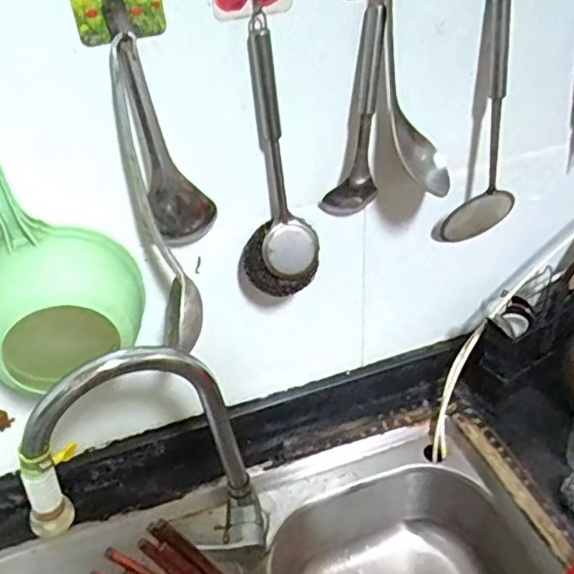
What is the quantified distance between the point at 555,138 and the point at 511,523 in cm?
72.6

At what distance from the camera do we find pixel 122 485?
805 millimetres

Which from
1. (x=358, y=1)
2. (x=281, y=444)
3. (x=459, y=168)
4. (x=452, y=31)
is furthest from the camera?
(x=281, y=444)

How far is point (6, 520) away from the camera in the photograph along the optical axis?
776 millimetres

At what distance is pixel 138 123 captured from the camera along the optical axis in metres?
0.545

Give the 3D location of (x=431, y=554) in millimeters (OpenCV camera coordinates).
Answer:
(207, 385, 856)

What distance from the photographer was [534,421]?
2.812 ft

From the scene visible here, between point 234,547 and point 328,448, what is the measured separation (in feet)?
0.703

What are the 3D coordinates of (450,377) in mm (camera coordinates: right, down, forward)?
(230, 127, 838)

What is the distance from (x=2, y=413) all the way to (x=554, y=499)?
0.675 metres

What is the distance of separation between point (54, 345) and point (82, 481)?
0.302 meters

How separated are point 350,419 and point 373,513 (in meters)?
0.135

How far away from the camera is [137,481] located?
810mm

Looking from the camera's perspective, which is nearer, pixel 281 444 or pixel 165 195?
pixel 165 195

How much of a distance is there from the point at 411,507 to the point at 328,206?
46.8 centimetres

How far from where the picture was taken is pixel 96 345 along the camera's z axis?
580mm

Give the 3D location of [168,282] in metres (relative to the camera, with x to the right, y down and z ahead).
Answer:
(-0.134, -0.005, 0.670)

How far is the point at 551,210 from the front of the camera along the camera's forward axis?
82.5 centimetres

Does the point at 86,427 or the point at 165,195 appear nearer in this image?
the point at 165,195

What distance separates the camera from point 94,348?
58.2cm

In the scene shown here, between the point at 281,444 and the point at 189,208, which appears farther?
the point at 281,444

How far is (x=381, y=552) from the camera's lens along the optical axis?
86.9 centimetres

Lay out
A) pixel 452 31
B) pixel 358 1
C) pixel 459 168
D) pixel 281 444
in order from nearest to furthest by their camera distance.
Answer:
pixel 358 1 → pixel 452 31 → pixel 459 168 → pixel 281 444
